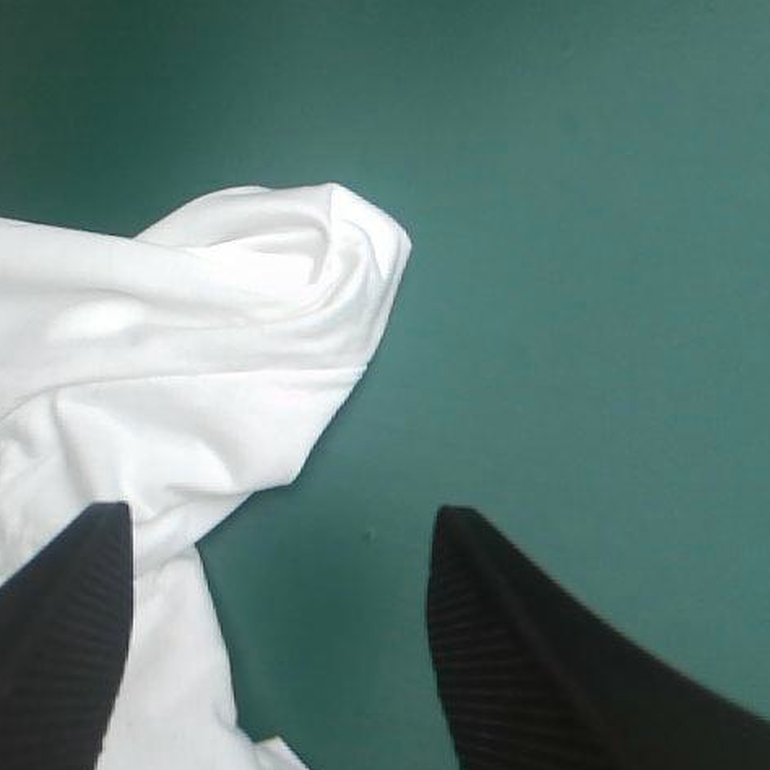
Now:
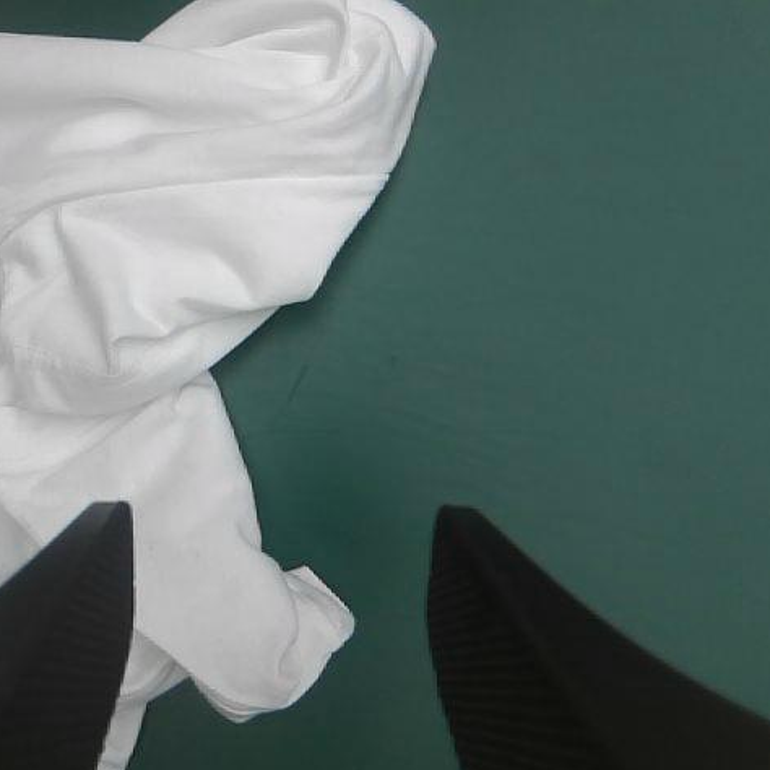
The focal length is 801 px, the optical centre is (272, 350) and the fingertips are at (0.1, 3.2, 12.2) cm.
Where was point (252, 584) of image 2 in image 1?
[226, 765]
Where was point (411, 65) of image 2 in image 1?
[388, 270]
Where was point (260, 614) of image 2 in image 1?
out of view
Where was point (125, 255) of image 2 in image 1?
[117, 440]
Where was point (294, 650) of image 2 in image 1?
out of view
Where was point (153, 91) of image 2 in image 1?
[150, 287]
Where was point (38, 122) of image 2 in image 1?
[39, 306]
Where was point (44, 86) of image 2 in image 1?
[47, 274]
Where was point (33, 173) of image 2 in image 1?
[33, 359]
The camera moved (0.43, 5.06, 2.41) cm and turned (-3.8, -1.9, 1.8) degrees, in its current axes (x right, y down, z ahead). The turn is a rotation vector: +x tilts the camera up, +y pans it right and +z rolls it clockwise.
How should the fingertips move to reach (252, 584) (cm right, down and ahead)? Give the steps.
In image 1: (226, 765)
Lens distortion: small
With the camera's turn undone = (226, 765) rotated by (3.8, 1.9, -1.8) degrees = (265, 700)
Parallax in y = 700 − 584 = 116 px
Pixels from centre = 700 − 350 = 350 px
Depth = (focal length × move down − pixels from centre × move ahead) / parallax = (801 × 5.06 − 350 × 2.41) / 116 = (4053.06 − 843.5) / 116 = 3209.56 / 116 = 27.7 cm
Right of the camera = (x − centre x) × depth / focal length = (252 − 272) × 27.7 / 801 = -0.7 cm
Down from the camera = (y − centre y) × depth / focal length = (584 − 350) × 27.7 / 801 = 8.1 cm
From the fingertips = (right, down, depth) − fingertips = (-0.7, 8.1, 27.7) − (0.1, 3.2, 12.2) = (-0.8, 4.9, 15.5) cm
Is that point where the fingertips would close? no
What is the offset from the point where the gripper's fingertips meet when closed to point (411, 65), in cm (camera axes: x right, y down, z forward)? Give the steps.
In image 1: (388, 270)
Lens distortion: small
With the camera's turn undone = (388, 270) rotated by (3.8, 1.9, -1.8) degrees = (413, 211)
Parallax in y = 211 − 65 = 146 px
Pixels from centre = 211 − 350 = -139 px
Depth = (focal length × move down − pixels from centre × move ahead) / parallax = (801 × 5.06 − (-139) × 2.41) / 146 = (4053.06 − (-334.99)) / 146 = 4388.05 / 146 = 30.1 cm
Right of the camera = (x − centre x) × depth / focal length = (411 − 272) × 30.1 / 801 = 5.2 cm
Down from the camera = (y − centre y) × depth / focal length = (65 − 350) × 30.1 / 801 = -10.7 cm
From the fingertips = (right, down, depth) − fingertips = (5.2, -10.7, 30.1) − (0.1, 3.2, 12.2) = (5.1, -13.9, 17.9) cm
Is that point where the fingertips would close? no
